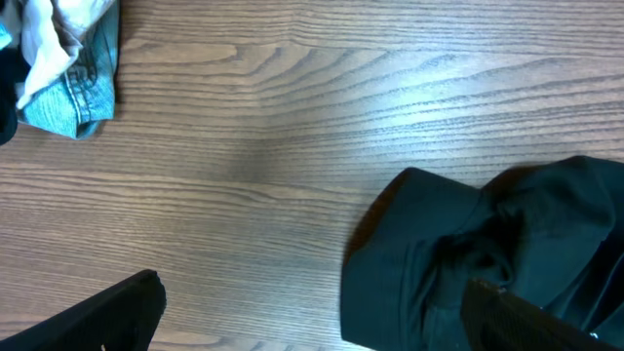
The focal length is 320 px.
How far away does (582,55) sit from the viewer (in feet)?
0.832

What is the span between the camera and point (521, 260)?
24.0 cm

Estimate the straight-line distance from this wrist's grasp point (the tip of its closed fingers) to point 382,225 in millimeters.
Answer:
203

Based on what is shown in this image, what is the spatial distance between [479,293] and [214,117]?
0.258 meters

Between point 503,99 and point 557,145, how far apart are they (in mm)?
60

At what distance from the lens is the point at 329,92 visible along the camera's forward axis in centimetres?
27.6

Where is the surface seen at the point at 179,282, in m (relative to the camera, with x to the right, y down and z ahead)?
(-0.134, 0.106, 0.317)

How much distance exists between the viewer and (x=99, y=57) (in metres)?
0.269

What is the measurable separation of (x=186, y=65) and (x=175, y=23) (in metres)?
0.037

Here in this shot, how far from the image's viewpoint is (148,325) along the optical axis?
88 mm

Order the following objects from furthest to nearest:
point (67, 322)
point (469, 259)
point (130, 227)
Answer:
point (130, 227) → point (469, 259) → point (67, 322)

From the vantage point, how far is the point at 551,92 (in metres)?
0.260

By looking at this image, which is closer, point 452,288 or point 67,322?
point 67,322

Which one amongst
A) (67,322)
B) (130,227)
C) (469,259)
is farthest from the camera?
(130,227)

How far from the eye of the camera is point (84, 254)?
32.3cm

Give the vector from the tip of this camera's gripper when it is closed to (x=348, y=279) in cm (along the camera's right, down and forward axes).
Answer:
(3.4, 6.3, 20.1)

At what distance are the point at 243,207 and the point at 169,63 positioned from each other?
147mm

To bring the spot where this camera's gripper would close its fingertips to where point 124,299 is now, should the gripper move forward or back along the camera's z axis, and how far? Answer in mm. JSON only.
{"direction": "back", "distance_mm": 19}

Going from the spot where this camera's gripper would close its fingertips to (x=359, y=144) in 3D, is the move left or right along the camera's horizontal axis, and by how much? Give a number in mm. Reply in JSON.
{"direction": "right", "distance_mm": 42}

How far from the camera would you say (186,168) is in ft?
0.979

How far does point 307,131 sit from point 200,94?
0.104m

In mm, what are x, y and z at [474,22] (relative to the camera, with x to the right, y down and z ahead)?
(132, -126, 258)

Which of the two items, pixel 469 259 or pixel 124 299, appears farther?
pixel 469 259

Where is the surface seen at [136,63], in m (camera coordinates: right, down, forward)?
(-0.162, -0.103, 0.288)

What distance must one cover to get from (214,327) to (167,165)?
17.0 cm

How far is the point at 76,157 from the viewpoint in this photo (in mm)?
308

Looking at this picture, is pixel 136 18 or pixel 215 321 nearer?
pixel 136 18
